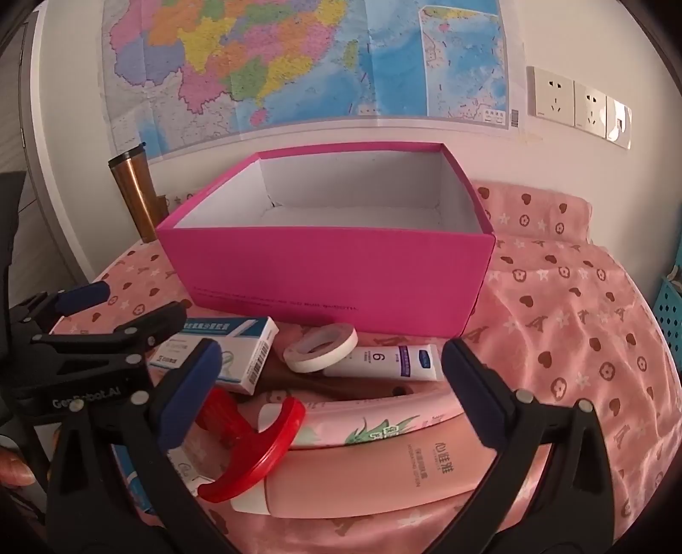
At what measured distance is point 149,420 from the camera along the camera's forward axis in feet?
0.182

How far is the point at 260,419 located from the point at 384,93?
0.411m

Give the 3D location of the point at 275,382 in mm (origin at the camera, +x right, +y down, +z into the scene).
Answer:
(-51, 85, 193)

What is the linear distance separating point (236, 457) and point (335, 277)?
0.138 m

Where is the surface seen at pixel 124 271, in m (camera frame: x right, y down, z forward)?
(-0.377, -0.006, 0.344)

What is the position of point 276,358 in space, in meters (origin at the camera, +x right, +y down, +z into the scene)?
(-0.055, 0.070, 0.213)

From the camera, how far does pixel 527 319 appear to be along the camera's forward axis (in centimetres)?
20.9

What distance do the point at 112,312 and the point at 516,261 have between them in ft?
1.805

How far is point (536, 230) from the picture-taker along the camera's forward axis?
0.343 meters

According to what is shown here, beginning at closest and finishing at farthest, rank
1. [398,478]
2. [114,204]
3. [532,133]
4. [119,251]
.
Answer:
1. [398,478]
2. [532,133]
3. [114,204]
4. [119,251]

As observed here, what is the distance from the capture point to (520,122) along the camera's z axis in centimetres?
27.8

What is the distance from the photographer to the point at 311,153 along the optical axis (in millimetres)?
362

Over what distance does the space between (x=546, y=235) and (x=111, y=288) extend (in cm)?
72.2

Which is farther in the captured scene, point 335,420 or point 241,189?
point 241,189

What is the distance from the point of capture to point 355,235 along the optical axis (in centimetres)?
16.3

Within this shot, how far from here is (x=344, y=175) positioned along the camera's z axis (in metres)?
0.376

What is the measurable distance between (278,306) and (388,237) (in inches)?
4.83

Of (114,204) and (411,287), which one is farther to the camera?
(114,204)

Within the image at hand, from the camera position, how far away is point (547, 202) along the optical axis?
1.035ft

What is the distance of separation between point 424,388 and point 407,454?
6.1 cm

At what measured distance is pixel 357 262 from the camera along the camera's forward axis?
0.584 ft

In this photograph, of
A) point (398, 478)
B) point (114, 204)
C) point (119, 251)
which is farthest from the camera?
point (119, 251)

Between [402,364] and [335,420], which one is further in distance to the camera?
[402,364]
